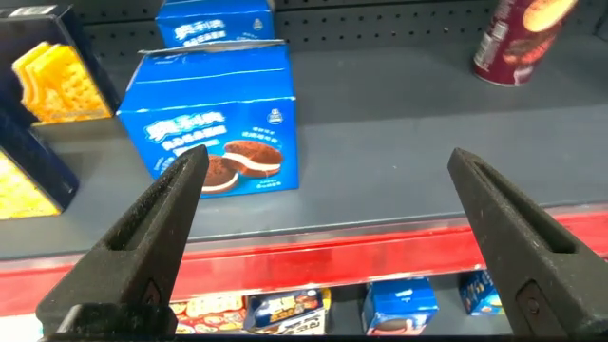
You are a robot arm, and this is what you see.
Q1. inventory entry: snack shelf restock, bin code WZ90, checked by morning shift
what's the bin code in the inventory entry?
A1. the bin code is WZ90.

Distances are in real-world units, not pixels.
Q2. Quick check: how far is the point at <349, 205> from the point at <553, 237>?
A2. A string stretched from the point at <349, 205> to the point at <553, 237> would measure 16.0 centimeters.

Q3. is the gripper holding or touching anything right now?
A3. no, the jaws are open and there's nothing between them that they're gripping.

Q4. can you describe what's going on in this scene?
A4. an open dark gripper is facing store-style shelves with packaged snacks on them. the upper shelf is dark grey with a red strip along its front edge, and holds blue boxes with chocolate sandwich cookies pictured on them, dark packages showing yellow crackers and a dark red cylindrical container. more colorful packages sit on the level below.

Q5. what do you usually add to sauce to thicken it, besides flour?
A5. cornstarch

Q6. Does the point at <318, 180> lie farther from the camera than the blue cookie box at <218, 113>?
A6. yes

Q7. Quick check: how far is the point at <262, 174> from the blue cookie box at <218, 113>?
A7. The distance of the point at <262, 174> from the blue cookie box at <218, 113> is about 6.1 centimeters.

